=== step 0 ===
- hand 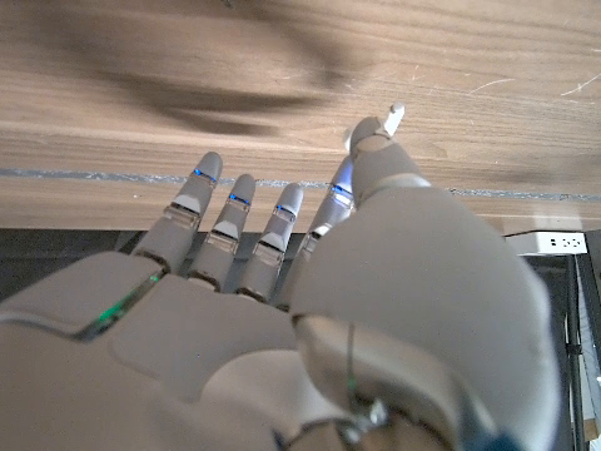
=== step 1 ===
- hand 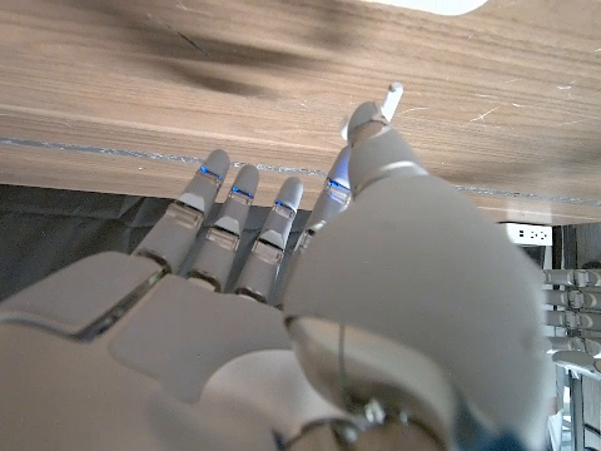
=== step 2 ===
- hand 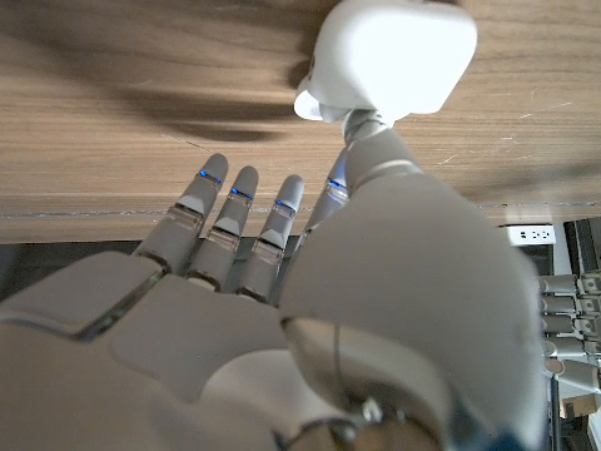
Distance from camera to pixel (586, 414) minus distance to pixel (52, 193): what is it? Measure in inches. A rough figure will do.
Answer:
59 inches
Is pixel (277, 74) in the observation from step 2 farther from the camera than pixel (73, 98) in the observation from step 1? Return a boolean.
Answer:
false
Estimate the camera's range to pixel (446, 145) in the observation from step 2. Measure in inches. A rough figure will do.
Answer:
9 inches
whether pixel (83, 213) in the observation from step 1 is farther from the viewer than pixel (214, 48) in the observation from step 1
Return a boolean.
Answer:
true
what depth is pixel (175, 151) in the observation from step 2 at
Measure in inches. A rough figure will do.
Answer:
8 inches
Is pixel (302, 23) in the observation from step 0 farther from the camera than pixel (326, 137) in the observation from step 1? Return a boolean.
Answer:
false
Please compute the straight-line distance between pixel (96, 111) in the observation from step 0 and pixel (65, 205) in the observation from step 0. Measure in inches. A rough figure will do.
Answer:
9 inches
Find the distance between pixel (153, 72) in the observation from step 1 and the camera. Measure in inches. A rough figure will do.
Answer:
7 inches
